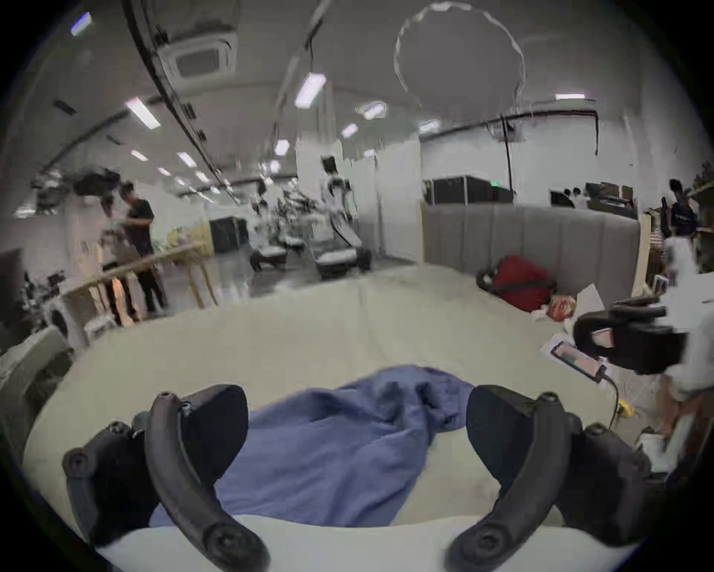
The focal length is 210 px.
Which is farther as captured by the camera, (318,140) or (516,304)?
(318,140)

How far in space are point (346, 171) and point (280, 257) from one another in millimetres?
2236

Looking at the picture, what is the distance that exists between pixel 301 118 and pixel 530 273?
6642 millimetres

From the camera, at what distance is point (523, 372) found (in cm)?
34.4

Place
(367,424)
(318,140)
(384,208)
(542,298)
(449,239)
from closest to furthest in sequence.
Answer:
(367,424) → (542,298) → (449,239) → (384,208) → (318,140)

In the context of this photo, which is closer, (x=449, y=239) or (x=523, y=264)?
(x=523, y=264)

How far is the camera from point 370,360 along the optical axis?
48.0cm

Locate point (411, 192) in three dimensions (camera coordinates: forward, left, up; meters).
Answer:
(2.646, -0.732, 1.287)

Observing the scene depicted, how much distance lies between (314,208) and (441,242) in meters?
1.706

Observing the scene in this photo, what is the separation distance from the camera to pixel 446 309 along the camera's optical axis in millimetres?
685

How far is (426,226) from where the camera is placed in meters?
1.179

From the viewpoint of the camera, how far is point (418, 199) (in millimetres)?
2566

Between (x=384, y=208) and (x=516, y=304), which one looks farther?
(x=384, y=208)

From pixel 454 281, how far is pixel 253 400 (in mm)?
929

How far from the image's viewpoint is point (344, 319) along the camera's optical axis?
2.311ft

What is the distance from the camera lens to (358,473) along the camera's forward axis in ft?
0.684

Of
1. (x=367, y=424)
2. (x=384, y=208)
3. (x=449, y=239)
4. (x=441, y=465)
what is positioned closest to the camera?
(x=441, y=465)

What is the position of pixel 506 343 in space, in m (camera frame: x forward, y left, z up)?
(0.453, -0.390, -0.149)

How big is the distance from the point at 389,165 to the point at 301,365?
3.186 m

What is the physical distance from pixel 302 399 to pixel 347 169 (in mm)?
4506

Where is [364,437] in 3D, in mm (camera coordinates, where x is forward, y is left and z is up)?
(271, -11, -230)

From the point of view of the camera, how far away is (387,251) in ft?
11.468

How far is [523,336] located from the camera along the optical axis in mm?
465
